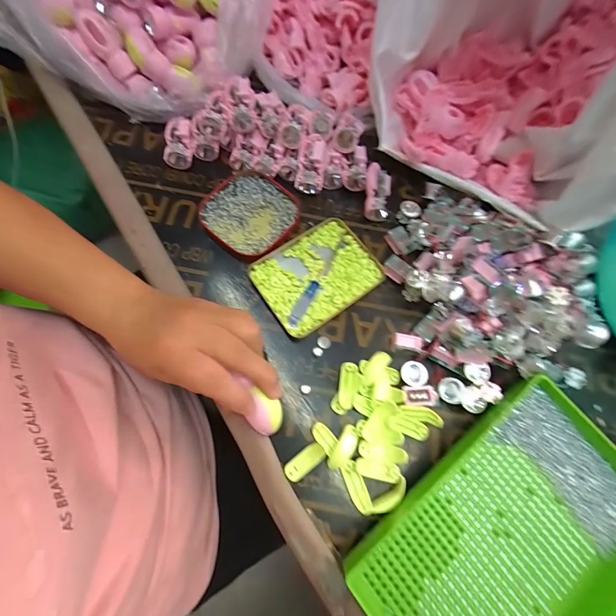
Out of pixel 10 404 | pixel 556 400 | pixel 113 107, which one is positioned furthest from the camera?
pixel 113 107

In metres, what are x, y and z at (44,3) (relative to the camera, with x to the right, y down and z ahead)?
(-0.303, -0.350, 0.374)

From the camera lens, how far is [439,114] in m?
0.380

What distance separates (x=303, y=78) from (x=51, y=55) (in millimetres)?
307

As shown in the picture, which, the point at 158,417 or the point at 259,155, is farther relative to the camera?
the point at 259,155

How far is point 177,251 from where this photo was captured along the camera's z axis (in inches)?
14.31

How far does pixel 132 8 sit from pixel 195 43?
0.255 ft

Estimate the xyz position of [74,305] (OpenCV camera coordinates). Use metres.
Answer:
(-0.201, -0.002, 0.280)

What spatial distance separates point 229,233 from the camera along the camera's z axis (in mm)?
376

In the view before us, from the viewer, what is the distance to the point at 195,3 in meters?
0.401

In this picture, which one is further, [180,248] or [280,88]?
[280,88]

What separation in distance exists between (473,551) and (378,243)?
306 mm

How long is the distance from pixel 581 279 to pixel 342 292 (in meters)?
0.238

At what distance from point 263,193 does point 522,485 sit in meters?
0.399

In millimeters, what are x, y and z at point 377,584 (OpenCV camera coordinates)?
(56, 223, 263)

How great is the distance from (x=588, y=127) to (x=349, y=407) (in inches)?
12.80

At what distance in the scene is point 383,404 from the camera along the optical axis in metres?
0.308

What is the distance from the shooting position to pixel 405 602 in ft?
0.854

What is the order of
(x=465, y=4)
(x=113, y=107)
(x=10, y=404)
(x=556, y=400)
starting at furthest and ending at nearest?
(x=113, y=107), (x=465, y=4), (x=556, y=400), (x=10, y=404)

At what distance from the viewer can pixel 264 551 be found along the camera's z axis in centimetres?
43.5

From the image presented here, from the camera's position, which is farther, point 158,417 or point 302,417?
point 158,417

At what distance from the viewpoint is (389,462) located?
0.299m

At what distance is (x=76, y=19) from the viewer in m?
0.373
